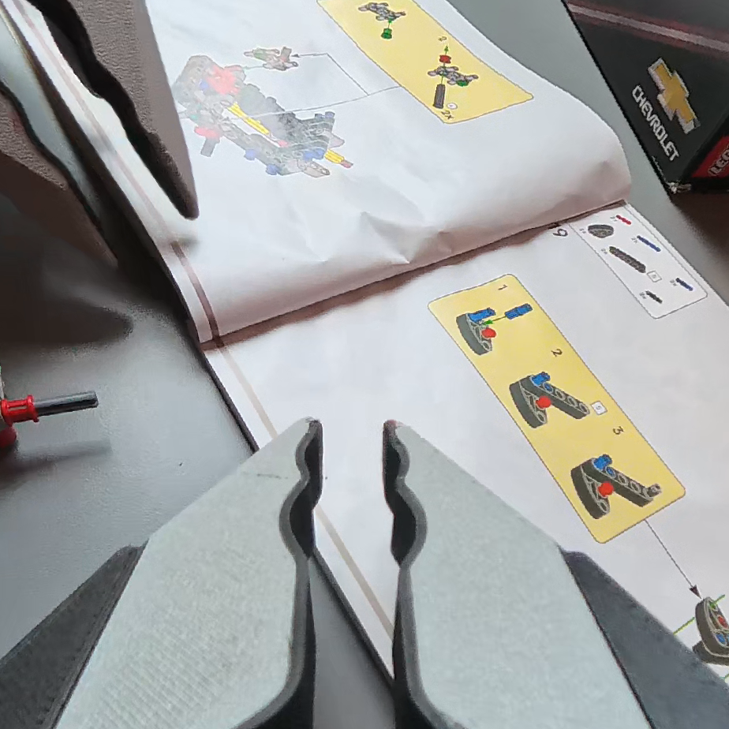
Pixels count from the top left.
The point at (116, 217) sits 23.5 centimeters from the camera.
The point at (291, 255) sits 21.8 centimeters from the camera.
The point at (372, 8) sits 33.6 centimeters from the camera.
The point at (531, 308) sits 23.9 centimeters from the camera.
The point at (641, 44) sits 32.2 centimeters from the camera.
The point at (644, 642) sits 7.5 centimeters from the camera.
